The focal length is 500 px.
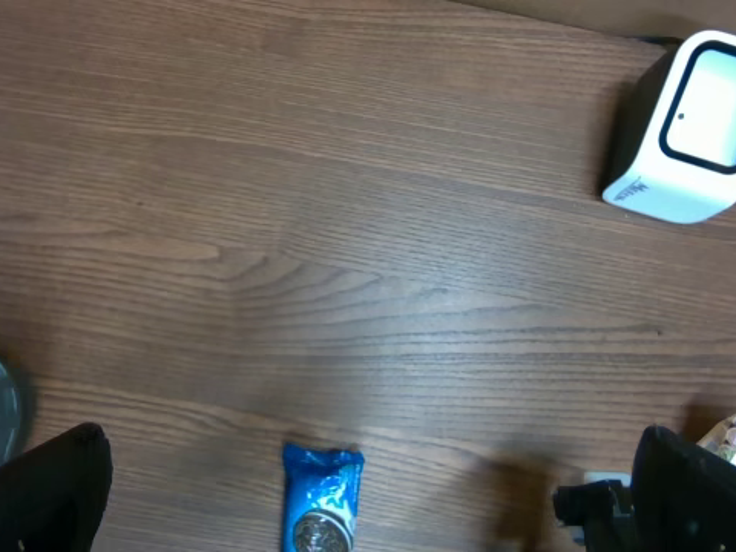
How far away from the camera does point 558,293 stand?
417 millimetres

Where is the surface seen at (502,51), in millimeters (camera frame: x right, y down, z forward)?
(119, -199, 440)

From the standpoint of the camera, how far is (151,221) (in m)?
0.399

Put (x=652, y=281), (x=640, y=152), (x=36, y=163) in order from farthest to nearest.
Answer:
(x=652, y=281)
(x=36, y=163)
(x=640, y=152)

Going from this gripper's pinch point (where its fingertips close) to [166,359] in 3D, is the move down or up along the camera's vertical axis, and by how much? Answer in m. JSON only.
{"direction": "down", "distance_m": 0.031}

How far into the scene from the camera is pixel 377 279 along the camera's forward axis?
1.335 ft

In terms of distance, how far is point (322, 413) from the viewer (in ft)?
1.282

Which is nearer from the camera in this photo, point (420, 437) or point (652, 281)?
point (420, 437)

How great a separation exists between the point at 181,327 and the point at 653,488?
14.22 inches

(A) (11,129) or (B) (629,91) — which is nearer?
(A) (11,129)

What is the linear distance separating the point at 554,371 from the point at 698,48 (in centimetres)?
26.2

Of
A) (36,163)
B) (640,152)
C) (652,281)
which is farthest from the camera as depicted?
(652,281)

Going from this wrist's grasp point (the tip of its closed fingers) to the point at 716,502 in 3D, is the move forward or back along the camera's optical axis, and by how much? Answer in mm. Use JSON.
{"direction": "back", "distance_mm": 23}

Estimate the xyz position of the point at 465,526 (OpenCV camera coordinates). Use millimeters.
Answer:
(76, 196, 388)

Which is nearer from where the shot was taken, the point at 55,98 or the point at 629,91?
the point at 55,98

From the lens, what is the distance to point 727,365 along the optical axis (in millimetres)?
421

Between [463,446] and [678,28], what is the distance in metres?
0.406

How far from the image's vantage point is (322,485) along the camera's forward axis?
35.3 centimetres

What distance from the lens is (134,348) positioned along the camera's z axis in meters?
0.386

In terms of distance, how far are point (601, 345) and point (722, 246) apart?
14.4cm

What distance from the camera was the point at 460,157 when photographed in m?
0.425

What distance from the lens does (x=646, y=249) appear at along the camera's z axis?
428 mm

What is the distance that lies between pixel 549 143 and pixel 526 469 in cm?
27.5

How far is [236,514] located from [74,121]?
0.340 metres

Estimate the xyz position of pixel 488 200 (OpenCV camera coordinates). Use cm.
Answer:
(10.2, -6.4, 42.2)

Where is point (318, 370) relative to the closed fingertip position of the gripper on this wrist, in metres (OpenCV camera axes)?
(-0.038, 0.041, 0.299)

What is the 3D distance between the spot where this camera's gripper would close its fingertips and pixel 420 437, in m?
0.316
